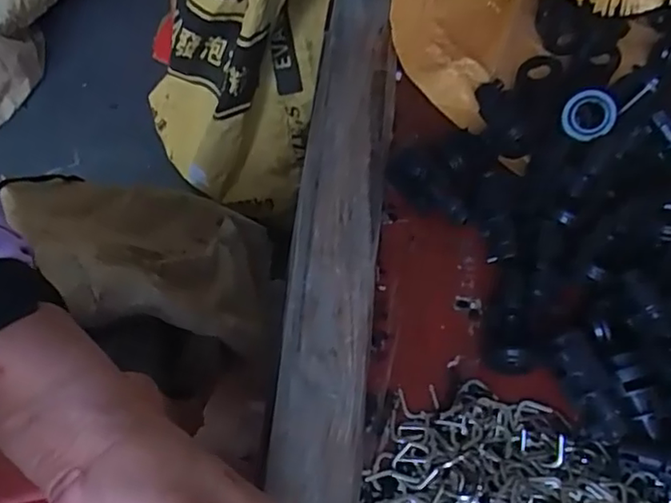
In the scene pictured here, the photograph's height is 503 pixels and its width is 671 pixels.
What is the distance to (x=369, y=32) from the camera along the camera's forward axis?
423 millimetres

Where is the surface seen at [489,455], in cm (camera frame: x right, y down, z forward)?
(6.9, 9.4, 28.8)

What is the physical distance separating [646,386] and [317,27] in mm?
917

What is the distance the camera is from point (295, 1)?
1087 mm

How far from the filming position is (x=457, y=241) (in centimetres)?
35.7

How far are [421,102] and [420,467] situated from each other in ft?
0.79

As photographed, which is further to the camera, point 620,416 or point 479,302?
point 479,302

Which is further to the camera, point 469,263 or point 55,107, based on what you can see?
point 55,107

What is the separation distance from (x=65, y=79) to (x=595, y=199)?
1.32 m

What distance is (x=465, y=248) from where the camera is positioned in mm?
355

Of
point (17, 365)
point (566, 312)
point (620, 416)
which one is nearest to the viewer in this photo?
point (17, 365)

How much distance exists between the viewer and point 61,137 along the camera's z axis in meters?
1.32

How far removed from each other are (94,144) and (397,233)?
1154mm

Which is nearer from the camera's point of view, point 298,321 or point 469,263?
point 298,321

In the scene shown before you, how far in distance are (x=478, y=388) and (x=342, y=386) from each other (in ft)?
0.23

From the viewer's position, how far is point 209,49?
1096 millimetres

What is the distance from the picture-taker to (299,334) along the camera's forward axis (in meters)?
0.30

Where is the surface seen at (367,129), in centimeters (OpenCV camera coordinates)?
(1.7, -7.1, 37.5)

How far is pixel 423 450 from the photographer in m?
0.29

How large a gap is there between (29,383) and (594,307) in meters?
0.26

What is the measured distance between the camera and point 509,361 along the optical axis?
303 mm

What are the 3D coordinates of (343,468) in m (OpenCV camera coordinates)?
(0.003, 0.096, 0.269)

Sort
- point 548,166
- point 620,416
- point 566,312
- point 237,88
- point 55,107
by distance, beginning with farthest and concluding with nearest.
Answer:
point 55,107
point 237,88
point 548,166
point 566,312
point 620,416
